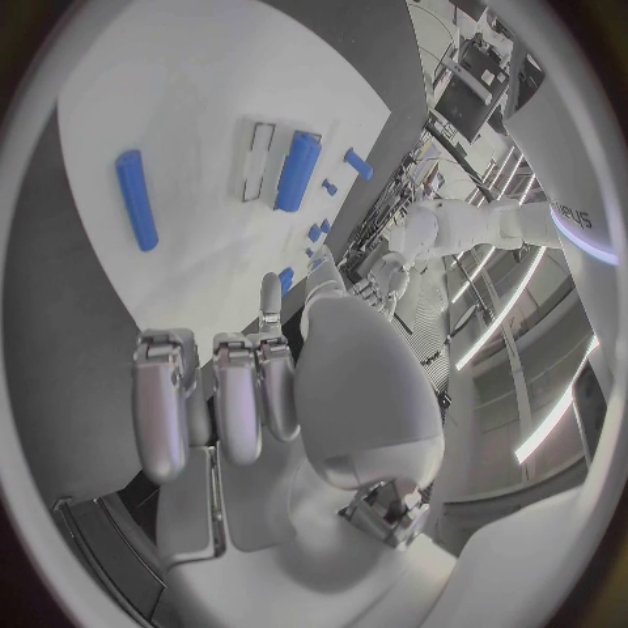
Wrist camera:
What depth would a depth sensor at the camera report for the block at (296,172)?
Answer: 13.5 centimeters
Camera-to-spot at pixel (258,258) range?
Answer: 23.6 centimeters
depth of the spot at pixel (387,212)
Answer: 70.1 centimeters
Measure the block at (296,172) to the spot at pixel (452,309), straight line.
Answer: 354.2 centimeters
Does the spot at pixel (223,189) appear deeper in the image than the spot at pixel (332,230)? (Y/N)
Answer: N
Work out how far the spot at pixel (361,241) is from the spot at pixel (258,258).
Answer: 75.5 centimeters
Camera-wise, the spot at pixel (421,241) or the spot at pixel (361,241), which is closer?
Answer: the spot at pixel (421,241)
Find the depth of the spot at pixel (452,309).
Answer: 254.7 centimeters
